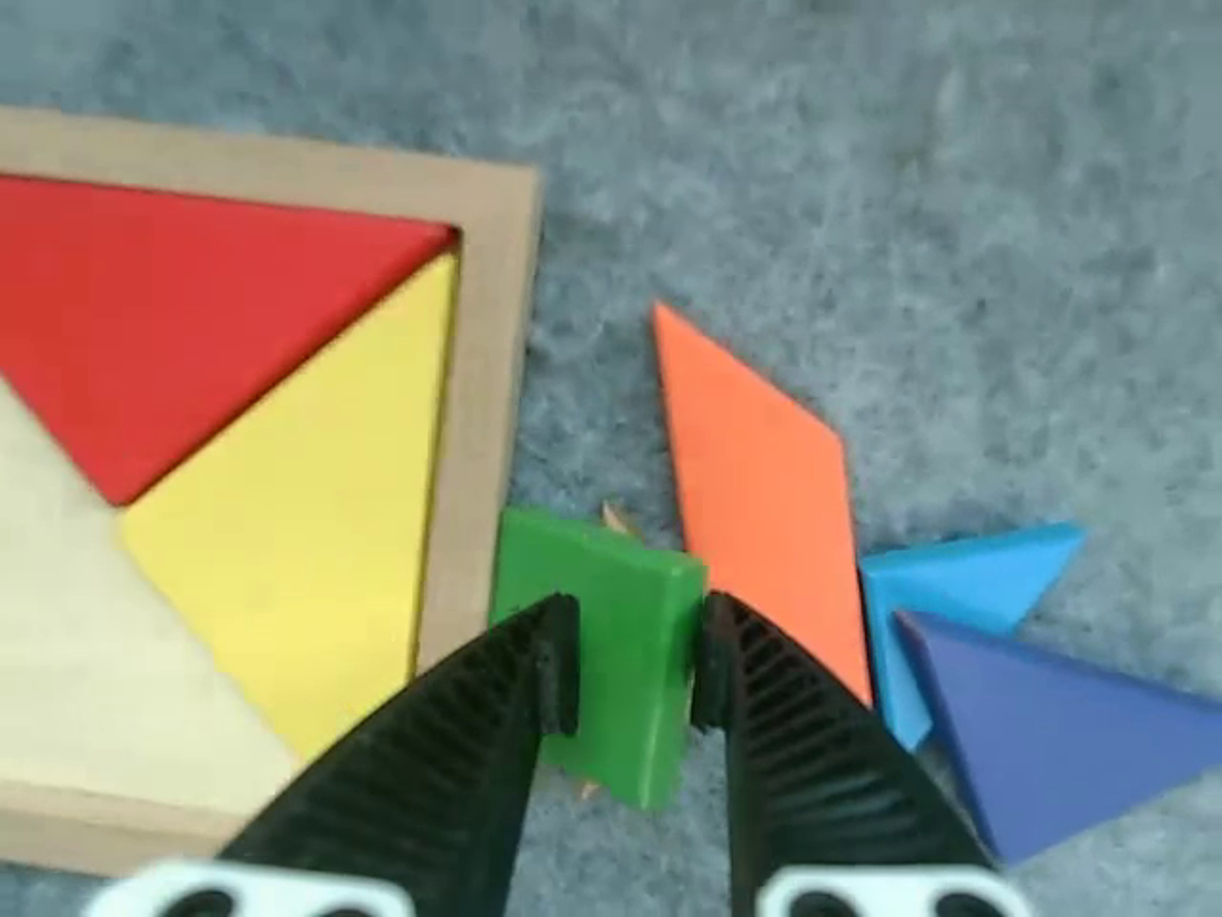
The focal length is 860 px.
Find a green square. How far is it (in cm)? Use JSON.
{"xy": [594, 597], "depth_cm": 12.6}
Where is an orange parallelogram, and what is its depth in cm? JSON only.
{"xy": [757, 490], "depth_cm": 13.2}
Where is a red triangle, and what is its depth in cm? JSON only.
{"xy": [174, 304], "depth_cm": 13.2}
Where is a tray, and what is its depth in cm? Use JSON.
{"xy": [499, 342], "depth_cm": 13.1}
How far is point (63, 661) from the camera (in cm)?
14.6
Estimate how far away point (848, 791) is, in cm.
8.7
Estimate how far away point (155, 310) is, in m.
0.132
